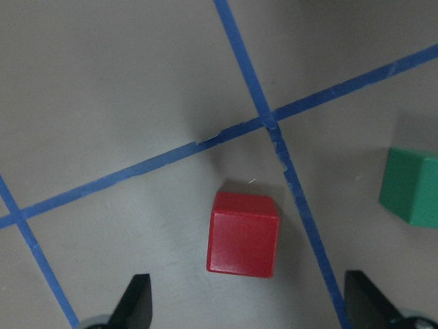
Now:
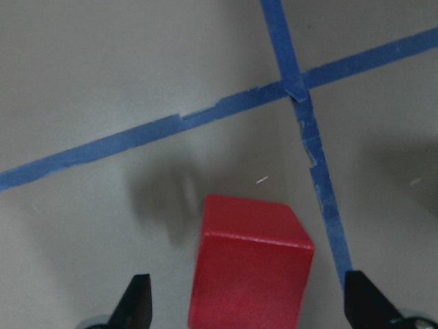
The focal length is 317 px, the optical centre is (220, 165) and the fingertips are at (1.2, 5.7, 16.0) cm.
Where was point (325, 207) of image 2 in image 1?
[296, 197]
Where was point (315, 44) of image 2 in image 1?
[278, 93]
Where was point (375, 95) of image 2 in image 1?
[321, 122]
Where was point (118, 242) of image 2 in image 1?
[161, 225]
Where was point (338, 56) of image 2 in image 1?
[294, 99]
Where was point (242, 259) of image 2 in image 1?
[236, 227]
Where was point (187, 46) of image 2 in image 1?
[197, 100]
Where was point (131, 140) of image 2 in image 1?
[166, 159]
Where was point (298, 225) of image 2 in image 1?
[271, 206]
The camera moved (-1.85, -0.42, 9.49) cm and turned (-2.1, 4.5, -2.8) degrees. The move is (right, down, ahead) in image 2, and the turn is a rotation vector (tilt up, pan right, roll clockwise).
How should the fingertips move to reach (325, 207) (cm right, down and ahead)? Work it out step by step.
In image 1: (296, 197)
Lens distortion: small
Corrected for the turn = (296, 197) rotated by (2.1, -4.5, 2.8) degrees = (269, 188)
Shift in x = 269 - 325 = -56 px
Pixels from centre = 269 - 220 = 49 px
Depth = (focal length * move right - pixels from centre * move ahead) / shift = (317 * (-1.85) - 49 * 9.49) / (-56) = (-586.45 - 465.01) / (-56) = -1051.46 / (-56) = 18.8 cm
Right of the camera = (x - centre x) * depth / focal length = (325 - 220) * 18.8 / 317 = 6.2 cm
Down from the camera = (y - centre y) * depth / focal length = (207 - 165) * 18.8 / 317 = 2.5 cm
From the fingertips = (right, down, depth) - fingertips = (6.2, 2.5, 18.8) - (1.2, 5.7, 16.0) = (5.0, -3.2, 2.8) cm
Between the fingers? no
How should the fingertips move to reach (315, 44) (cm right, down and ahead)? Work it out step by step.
In image 1: (278, 93)
Lens distortion: small
Corrected for the turn = (278, 93) rotated by (2.1, -4.5, 2.8) degrees = (257, 84)
Shift in x = 257 - 315 = -58 px
Pixels from centre = 257 - 220 = 37 px
Depth = (focal length * move right - pixels from centre * move ahead) / shift = (317 * (-1.85) - 37 * 9.49) / (-58) = (-586.45 - 351.13) / (-58) = -937.58 / (-58) = 16.2 cm
Right of the camera = (x - centre x) * depth / focal length = (315 - 220) * 16.2 / 317 = 4.9 cm
Down from the camera = (y - centre y) * depth / focal length = (44 - 165) * 16.2 / 317 = -6.2 cm
From the fingertips = (right, down, depth) - fingertips = (4.9, -6.2, 16.2) - (1.2, 5.7, 16.0) = (3.7, -11.9, 0.2) cm
Between the fingers? no
